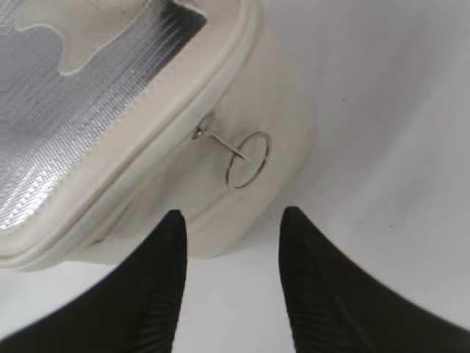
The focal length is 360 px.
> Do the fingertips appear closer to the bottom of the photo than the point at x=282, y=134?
Yes.
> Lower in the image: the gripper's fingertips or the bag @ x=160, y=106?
In the image, the gripper's fingertips appear lower than the bag @ x=160, y=106.
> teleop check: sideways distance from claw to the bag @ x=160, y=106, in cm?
Estimate: 2.5 cm left.
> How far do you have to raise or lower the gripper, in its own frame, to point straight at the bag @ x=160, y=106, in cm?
The gripper should go 3.9 cm up.
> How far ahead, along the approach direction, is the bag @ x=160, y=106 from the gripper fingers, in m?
0.023 m ahead.
